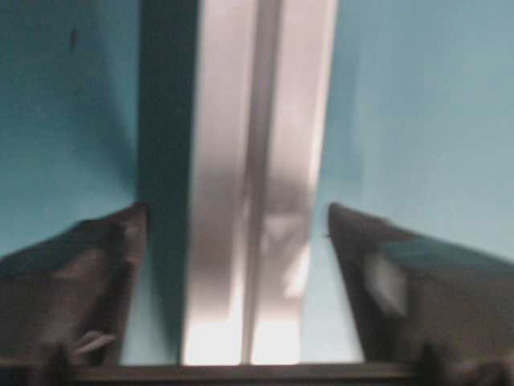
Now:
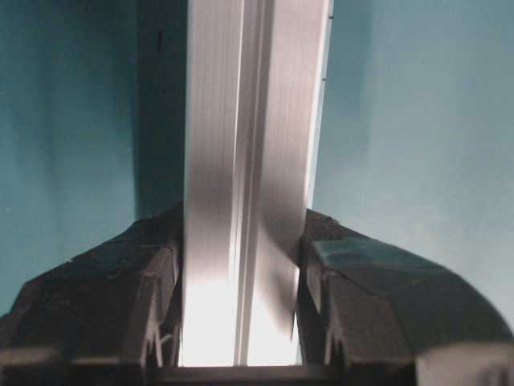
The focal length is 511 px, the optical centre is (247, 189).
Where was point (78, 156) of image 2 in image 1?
out of view
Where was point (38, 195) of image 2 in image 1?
out of view
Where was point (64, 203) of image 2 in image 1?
out of view
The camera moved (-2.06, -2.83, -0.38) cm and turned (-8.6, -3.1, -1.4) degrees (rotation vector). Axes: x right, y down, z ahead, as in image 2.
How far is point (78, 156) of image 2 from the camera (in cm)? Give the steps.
In image 1: out of view, so can't triangulate
Estimated depth: about 18.6 cm
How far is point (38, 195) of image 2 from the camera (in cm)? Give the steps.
In image 1: out of view, so can't triangulate
Estimated depth: about 19.1 cm
